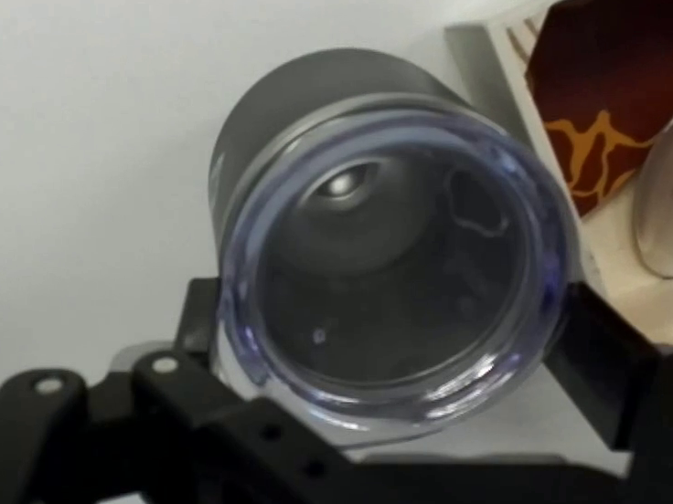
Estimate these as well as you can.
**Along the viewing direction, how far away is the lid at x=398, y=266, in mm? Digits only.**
192

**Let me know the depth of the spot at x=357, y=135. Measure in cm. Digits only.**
14.6

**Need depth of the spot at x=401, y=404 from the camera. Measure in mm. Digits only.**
172

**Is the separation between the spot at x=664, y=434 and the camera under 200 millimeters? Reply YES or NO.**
YES

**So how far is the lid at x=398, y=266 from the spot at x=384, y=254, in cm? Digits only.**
0.5

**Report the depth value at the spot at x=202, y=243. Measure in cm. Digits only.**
27.2

